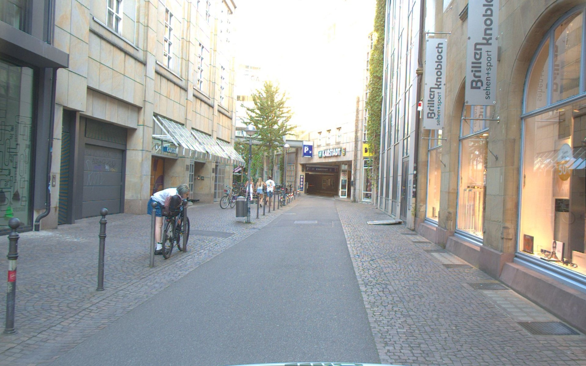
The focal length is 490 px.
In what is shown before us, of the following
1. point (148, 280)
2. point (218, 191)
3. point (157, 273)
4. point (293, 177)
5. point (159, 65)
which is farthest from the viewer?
point (293, 177)

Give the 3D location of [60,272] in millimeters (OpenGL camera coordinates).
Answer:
(-3575, -1332, -7432)

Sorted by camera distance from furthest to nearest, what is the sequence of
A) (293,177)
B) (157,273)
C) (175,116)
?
(293,177) > (175,116) > (157,273)

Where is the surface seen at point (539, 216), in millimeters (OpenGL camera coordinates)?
(3806, -545, -7762)

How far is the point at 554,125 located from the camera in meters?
7.78

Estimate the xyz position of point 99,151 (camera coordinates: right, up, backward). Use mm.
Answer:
(-6793, 925, -16861)

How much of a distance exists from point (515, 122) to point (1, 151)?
1149cm

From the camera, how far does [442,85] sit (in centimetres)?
1223

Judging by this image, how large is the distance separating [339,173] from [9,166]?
40.3m

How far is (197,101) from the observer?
25.7 m

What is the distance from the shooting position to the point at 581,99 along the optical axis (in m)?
6.03

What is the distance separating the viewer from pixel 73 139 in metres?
14.1

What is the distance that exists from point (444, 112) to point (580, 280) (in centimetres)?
698

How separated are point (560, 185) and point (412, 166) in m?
9.12

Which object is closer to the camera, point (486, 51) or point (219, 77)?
point (486, 51)

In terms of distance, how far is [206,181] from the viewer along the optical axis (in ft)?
95.7

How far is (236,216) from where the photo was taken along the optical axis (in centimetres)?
2061

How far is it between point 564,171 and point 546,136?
160 cm

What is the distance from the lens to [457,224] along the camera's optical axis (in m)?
11.6

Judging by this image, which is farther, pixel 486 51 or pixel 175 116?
pixel 175 116

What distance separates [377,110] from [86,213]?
18.5 meters

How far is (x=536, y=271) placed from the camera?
22.3 feet

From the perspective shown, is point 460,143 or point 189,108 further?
point 189,108
